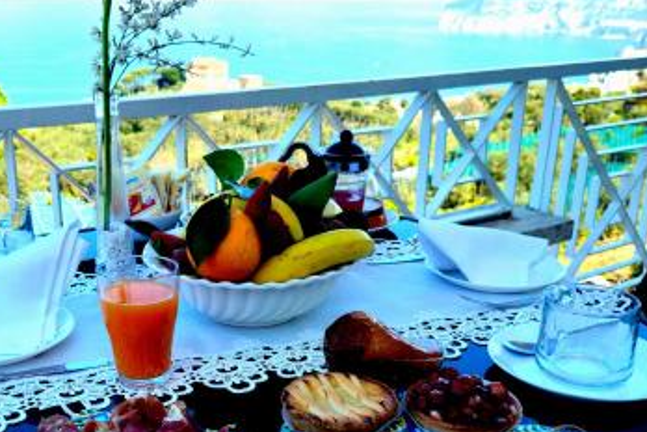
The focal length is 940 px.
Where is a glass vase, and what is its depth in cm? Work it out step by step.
Position in the image: (110, 187)
Edges: (108, 95), (112, 265)
Size in the image = √((112 - 108)² + (265 - 95)²) = 170 px
Real size ≈ 20.1 cm
Distance = focal length · real size / size in the image = 940 · 20.1 / 170 = 111.1 cm
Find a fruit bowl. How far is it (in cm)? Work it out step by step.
Position in the image: (255, 297)
Edges: (145, 261), (326, 297)
Size in the image = √((326 - 145)² + (297 - 261)²) = 185 px
Real size ≈ 19.2 cm
Distance = focal length · real size / size in the image = 940 · 19.2 / 185 = 97.6 cm
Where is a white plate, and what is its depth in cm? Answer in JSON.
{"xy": [634, 388], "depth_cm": 89.0}
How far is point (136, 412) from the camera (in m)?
0.79
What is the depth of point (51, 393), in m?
0.89
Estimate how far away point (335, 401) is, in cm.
82.9
